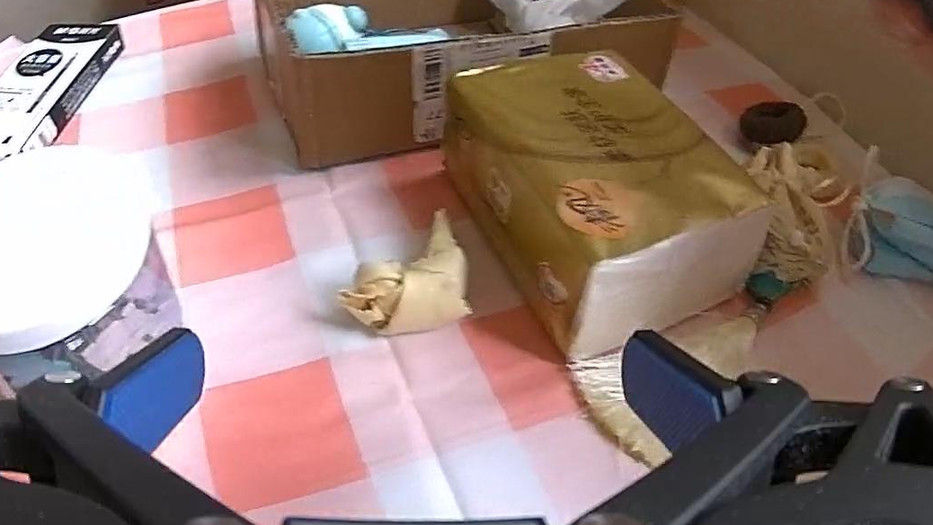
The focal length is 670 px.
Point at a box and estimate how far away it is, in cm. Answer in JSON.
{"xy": [608, 204], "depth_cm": 24.7}
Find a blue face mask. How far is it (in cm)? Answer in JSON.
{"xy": [902, 233], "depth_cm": 27.3}
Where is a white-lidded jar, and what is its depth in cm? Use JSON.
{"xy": [39, 265], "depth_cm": 21.2}
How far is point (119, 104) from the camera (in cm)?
41.3
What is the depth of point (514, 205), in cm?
27.8
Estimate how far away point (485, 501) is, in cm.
21.9
